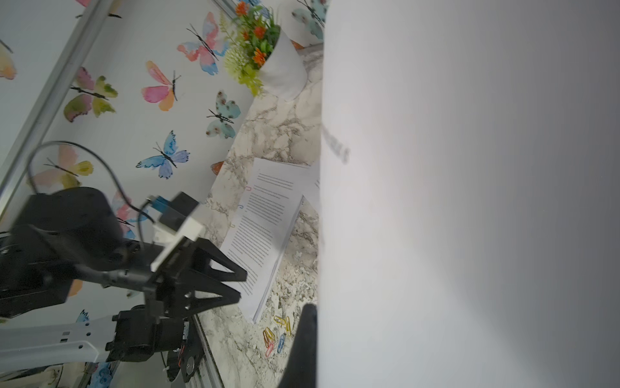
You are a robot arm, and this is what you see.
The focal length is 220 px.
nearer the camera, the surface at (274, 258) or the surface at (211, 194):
the surface at (274, 258)
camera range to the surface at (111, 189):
24.4 inches
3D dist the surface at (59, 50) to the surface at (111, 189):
12.6 inches
